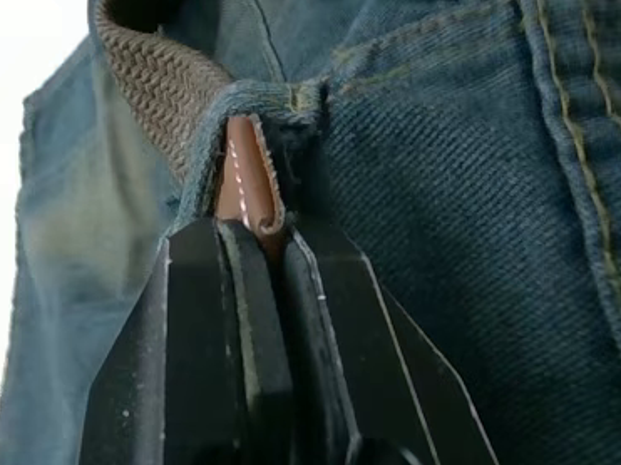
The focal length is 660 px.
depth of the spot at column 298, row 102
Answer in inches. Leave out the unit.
4.1
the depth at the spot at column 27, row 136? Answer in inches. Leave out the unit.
15.8
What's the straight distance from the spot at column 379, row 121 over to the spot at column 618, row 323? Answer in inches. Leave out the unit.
1.7
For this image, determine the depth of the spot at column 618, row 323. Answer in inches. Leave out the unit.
3.3
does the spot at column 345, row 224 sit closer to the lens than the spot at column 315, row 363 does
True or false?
false
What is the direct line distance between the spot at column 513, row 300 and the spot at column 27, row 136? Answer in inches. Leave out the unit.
14.9
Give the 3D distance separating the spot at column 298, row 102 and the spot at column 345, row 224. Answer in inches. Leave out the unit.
0.8
